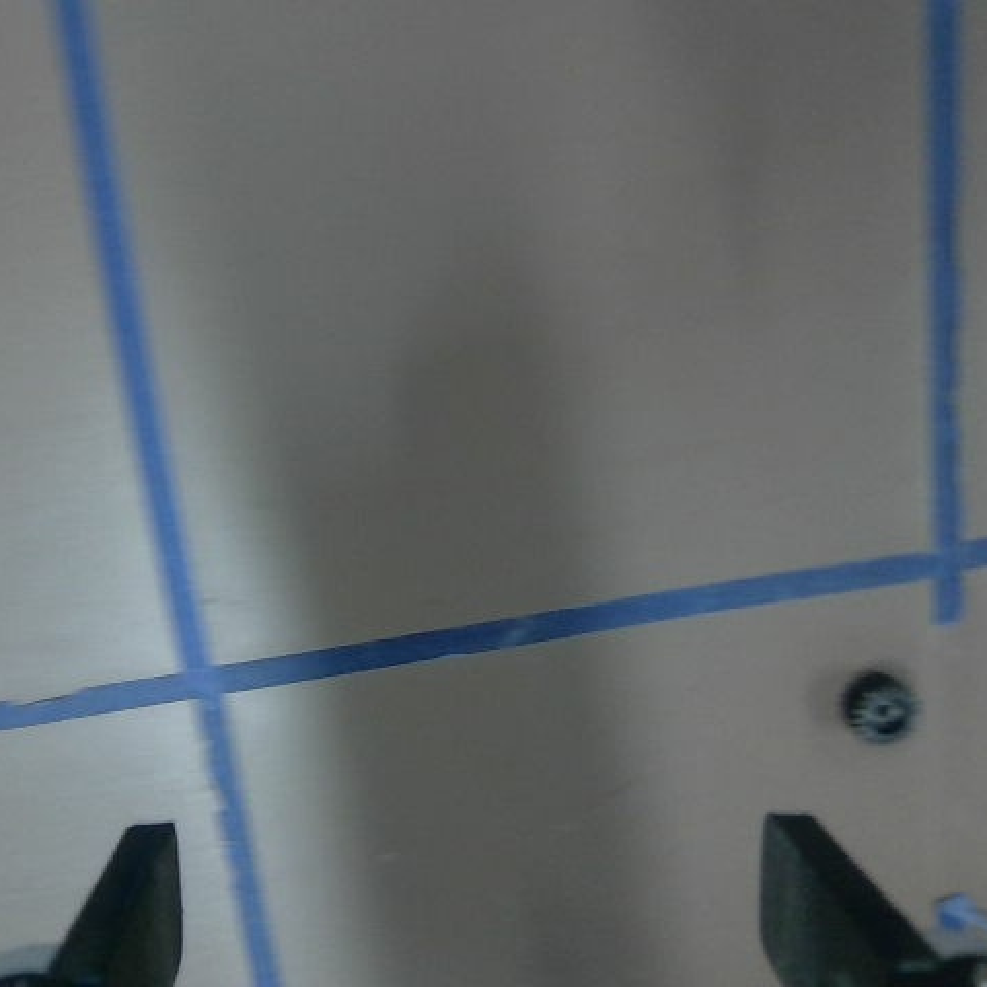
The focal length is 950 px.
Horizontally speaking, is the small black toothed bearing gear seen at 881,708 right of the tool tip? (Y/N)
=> Y
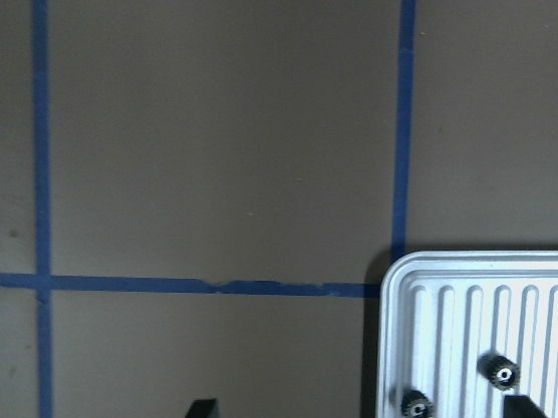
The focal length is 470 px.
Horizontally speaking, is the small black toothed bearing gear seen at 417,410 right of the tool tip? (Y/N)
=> Y
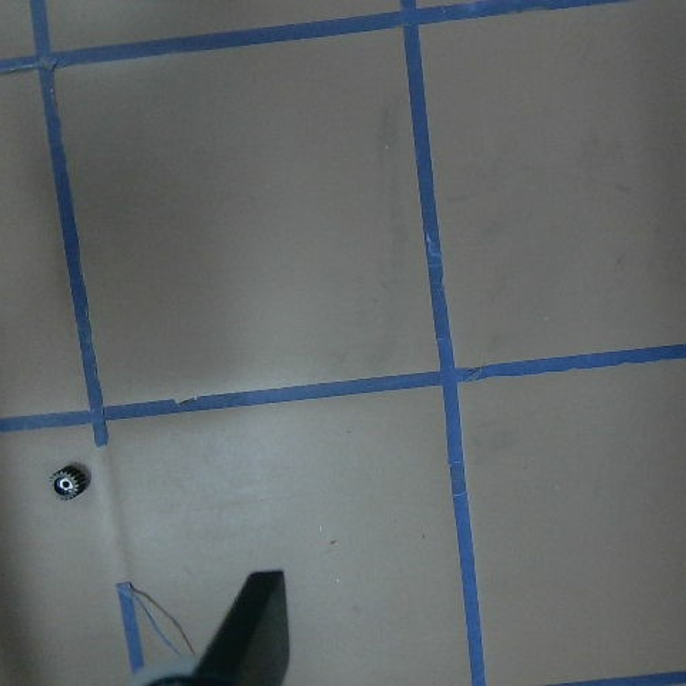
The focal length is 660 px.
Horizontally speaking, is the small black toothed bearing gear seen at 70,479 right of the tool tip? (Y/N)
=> N
